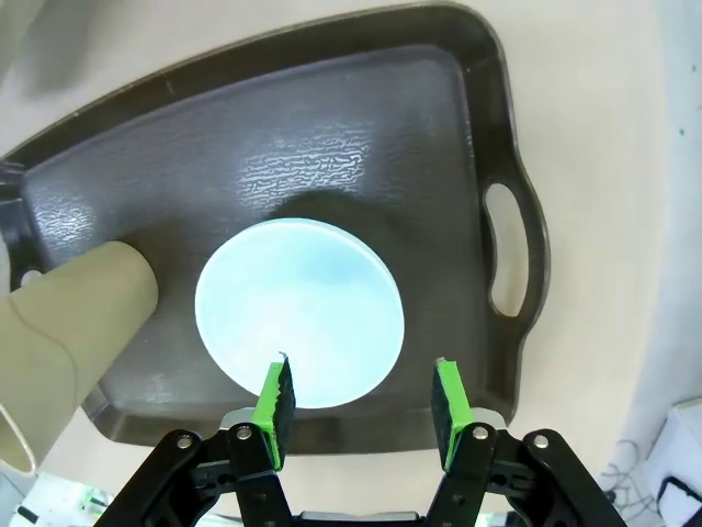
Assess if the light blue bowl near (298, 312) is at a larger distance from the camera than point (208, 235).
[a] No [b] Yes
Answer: [a]
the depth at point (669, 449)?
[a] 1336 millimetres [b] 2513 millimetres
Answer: [a]
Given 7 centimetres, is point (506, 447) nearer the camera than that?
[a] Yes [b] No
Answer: [b]
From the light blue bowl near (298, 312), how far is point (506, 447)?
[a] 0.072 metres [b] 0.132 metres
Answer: [b]
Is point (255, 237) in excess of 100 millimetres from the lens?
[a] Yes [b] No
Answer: [a]
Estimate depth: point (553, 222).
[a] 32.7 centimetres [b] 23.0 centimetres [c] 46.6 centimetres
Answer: [b]
